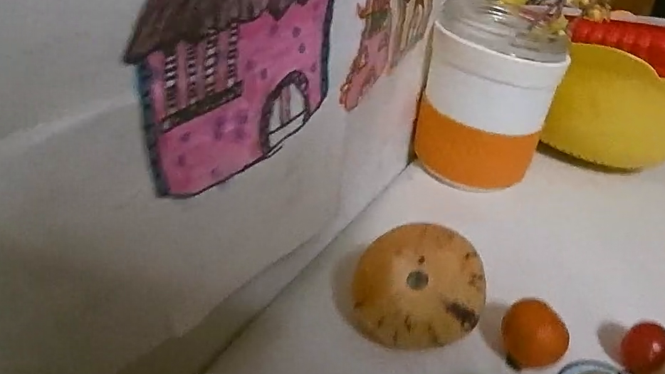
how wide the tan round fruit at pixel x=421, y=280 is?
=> 4.9 cm
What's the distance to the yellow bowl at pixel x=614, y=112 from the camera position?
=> 33.0 cm
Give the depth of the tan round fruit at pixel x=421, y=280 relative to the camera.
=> 18.9 cm
